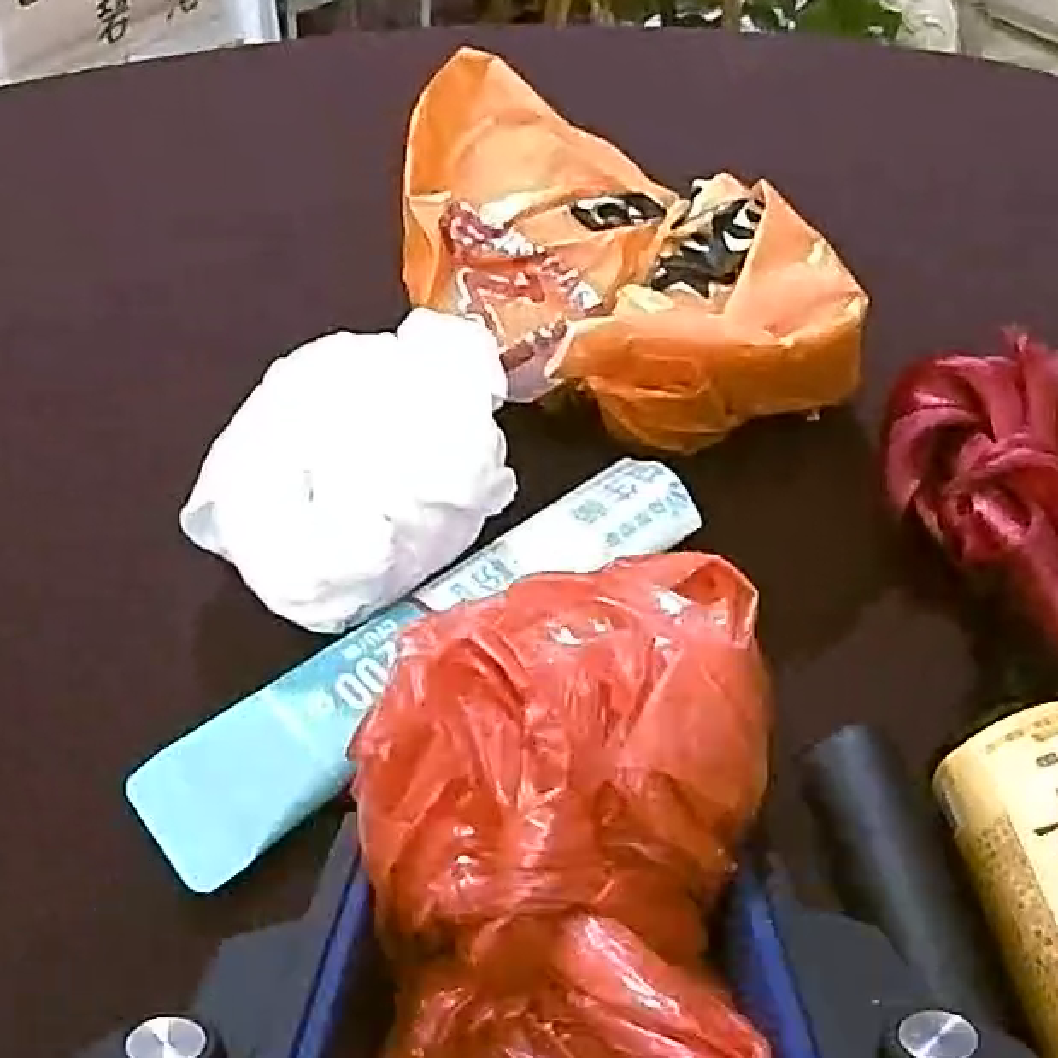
Before I do anything, I need to know how wide the white tissue seen at 358,472 is. [inches] No need to be exact. Say it as you would aloud. two inches
Which of the two, the knotted red plastic bag seen at 566,742 or the orange bag seen at 699,310, is further from the camera? the orange bag
